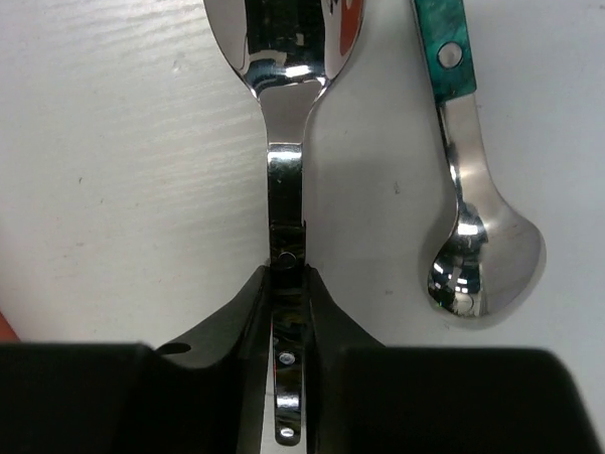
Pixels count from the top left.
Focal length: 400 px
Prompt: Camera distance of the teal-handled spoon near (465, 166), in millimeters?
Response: approx. 125 millimeters

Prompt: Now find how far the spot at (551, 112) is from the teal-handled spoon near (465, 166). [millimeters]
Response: approx. 32 millimeters

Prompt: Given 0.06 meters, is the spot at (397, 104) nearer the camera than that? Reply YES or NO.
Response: NO

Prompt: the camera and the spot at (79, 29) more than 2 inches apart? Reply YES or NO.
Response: YES

